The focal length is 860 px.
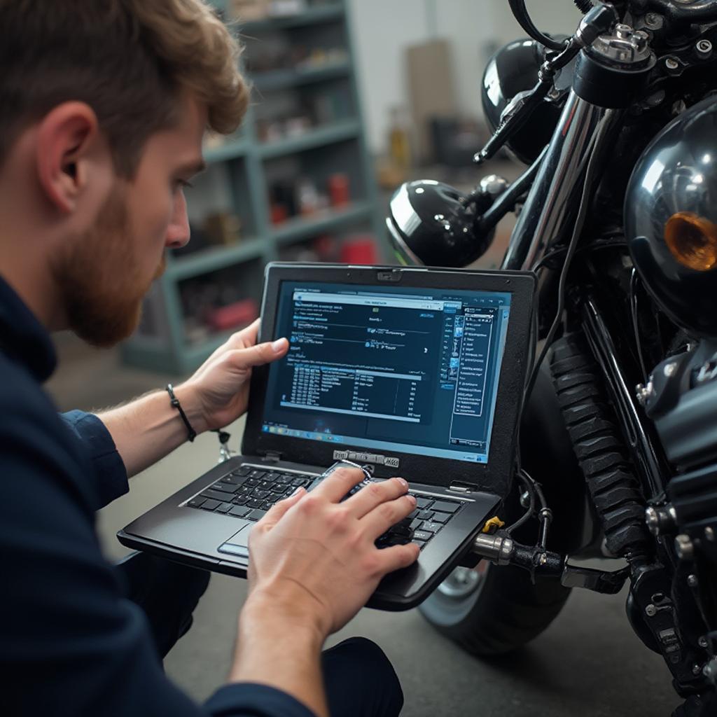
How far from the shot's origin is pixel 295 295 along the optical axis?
3.92 feet

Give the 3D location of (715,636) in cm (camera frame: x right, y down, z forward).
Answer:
(34, 27, 83)

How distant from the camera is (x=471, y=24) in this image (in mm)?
6395

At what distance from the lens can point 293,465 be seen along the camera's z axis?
3.74 ft

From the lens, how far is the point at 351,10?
6125mm

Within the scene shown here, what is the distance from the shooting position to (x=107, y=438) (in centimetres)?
113

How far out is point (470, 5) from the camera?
6371 millimetres

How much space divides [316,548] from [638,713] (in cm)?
80

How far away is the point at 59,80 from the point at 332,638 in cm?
125

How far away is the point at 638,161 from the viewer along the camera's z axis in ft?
2.83

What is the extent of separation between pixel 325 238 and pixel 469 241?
320cm

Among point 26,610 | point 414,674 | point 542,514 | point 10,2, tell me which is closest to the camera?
point 26,610

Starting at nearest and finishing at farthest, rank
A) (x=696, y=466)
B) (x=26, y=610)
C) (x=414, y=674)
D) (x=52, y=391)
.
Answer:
(x=26, y=610)
(x=696, y=466)
(x=414, y=674)
(x=52, y=391)

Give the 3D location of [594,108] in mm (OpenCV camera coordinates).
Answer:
(269, -284, 975)

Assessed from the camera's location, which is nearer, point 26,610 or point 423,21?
point 26,610

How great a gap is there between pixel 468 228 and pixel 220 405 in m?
0.45

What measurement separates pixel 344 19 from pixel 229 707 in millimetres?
4014

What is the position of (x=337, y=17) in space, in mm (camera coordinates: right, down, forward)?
(-102, -1675, 4207)

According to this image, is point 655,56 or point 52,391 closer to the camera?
point 655,56

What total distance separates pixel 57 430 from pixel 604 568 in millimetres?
1344

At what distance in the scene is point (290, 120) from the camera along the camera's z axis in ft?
13.7

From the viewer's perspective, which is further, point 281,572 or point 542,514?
point 542,514

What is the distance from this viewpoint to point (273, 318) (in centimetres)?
120
